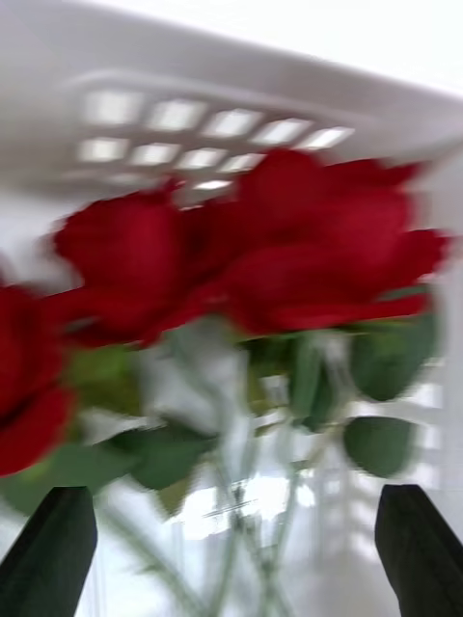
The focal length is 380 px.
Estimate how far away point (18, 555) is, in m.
0.08
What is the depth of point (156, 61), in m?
0.12
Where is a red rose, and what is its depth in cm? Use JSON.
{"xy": [33, 410], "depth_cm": 12.8}
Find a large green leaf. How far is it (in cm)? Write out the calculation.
Pixel: (371, 444)
Opposite edges: (372, 473), (381, 418)
Size in the image = sqrt((381 - 372)^2 + (473 - 418)^2) = 56 px
True size ≈ 2.8 cm
Distance = focal length * true size / size in the image = 380 * 2.8 / 56 = 19.0 cm
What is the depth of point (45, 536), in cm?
8.8
